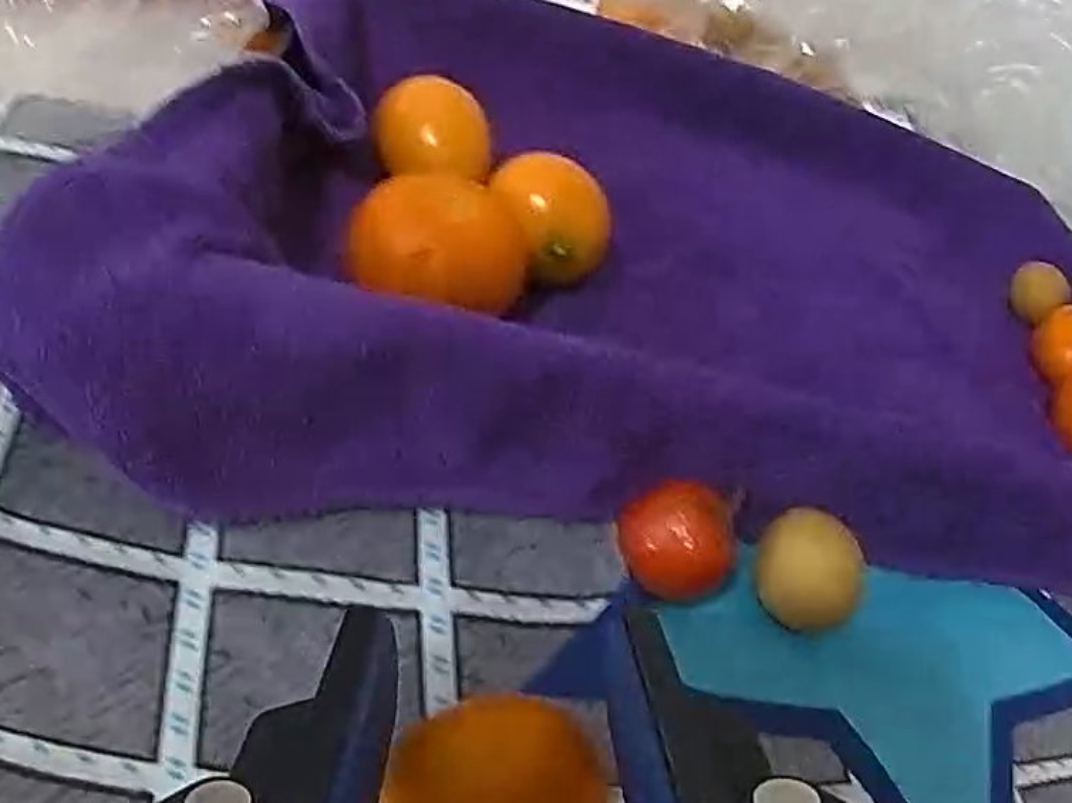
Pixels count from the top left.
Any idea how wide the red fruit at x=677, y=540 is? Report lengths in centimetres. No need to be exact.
2 centimetres.

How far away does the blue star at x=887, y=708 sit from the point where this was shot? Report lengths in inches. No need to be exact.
6 inches.

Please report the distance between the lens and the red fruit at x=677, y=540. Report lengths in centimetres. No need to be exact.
16 centimetres.

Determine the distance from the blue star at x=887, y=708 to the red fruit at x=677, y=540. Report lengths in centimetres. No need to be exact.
6 centimetres.

